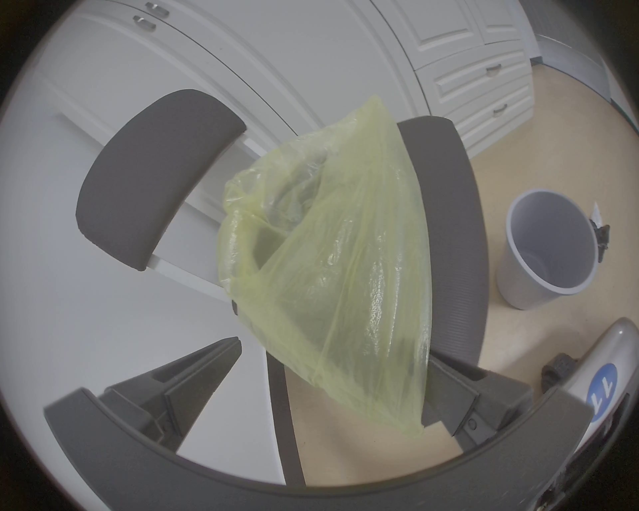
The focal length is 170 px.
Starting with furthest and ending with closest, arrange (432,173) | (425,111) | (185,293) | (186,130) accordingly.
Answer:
(185,293)
(425,111)
(186,130)
(432,173)

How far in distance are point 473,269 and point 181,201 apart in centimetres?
41.1

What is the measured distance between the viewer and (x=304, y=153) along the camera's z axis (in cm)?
24.7

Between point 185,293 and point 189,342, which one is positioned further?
point 185,293

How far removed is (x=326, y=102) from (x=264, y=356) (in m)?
0.912

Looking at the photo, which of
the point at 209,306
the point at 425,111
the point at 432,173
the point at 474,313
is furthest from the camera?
the point at 209,306

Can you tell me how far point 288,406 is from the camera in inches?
23.02

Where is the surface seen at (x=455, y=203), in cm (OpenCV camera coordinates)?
(12.4, -4.8, 12.8)

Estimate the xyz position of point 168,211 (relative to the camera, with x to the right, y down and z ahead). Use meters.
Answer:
(-0.262, -0.078, 0.233)

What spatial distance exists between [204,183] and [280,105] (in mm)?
314

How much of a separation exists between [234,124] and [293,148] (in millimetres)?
198

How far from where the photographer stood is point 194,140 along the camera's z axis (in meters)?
0.246

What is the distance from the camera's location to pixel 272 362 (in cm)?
66.2

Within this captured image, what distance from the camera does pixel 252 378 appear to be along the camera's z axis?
55.0 centimetres

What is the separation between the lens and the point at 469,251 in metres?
0.109

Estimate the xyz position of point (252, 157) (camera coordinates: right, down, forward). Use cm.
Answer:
(-17.1, -25.2, 38.9)

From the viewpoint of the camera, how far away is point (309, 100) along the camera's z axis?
1.145ft

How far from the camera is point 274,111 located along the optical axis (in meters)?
0.353

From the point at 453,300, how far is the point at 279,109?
516 mm

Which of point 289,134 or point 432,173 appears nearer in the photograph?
point 432,173

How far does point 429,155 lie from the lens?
16.5cm

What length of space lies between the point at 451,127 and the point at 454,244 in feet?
0.637
